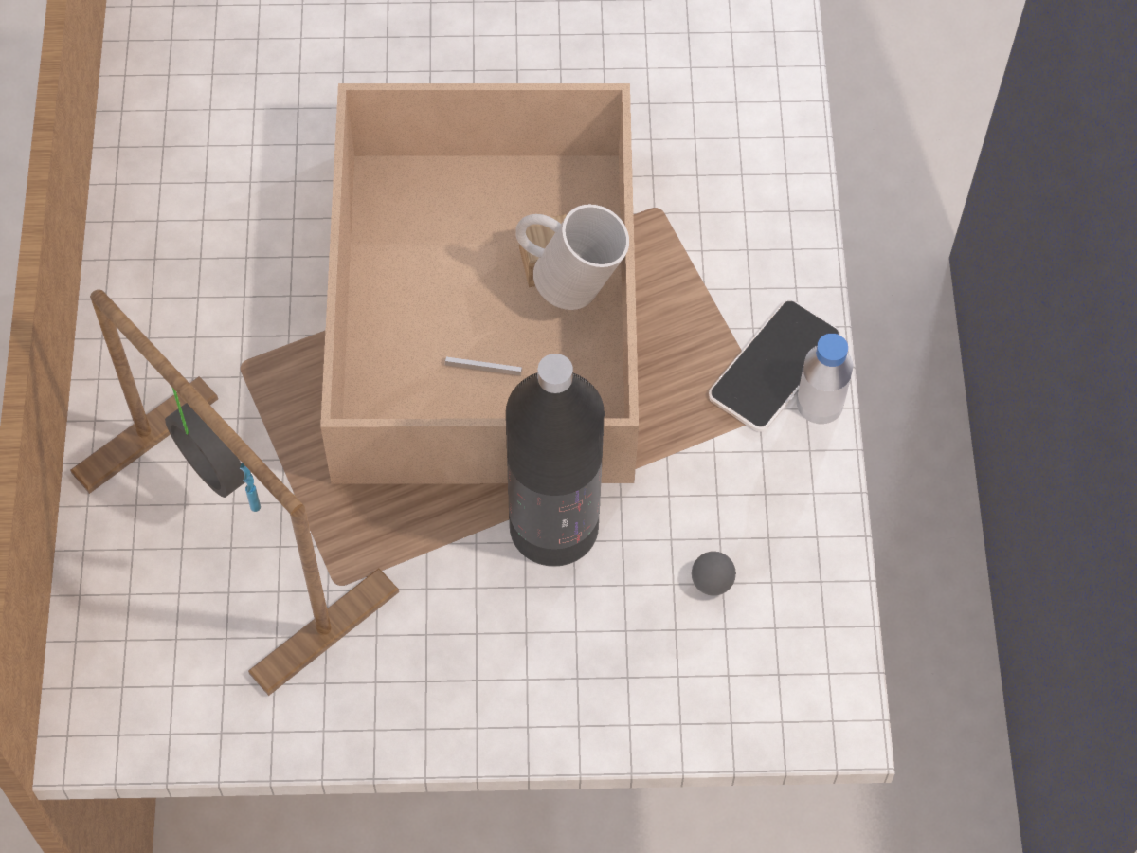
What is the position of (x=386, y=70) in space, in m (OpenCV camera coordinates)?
(-0.200, -0.391, 2.431)

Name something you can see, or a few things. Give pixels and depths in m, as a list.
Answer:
- phone (769, 366): 2.249 m

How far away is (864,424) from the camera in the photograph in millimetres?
2965

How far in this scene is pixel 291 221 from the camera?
233.7cm

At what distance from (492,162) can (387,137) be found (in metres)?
0.12

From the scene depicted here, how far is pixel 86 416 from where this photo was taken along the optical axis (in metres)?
2.23

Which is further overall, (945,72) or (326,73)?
(945,72)

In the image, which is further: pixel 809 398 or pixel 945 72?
pixel 945 72

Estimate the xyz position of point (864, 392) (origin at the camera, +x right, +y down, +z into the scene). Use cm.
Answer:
(40.0, -4.5, 298.8)

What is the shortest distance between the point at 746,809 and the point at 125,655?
3.006ft

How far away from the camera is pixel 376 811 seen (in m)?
2.71

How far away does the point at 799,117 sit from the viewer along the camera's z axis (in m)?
2.41

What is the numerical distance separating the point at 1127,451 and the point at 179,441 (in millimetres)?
927

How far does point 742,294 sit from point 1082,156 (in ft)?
1.30

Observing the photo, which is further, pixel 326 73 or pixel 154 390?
pixel 326 73

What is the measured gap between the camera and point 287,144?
2384 millimetres

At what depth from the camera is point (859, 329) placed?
9.956 ft

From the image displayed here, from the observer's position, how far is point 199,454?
2121 millimetres
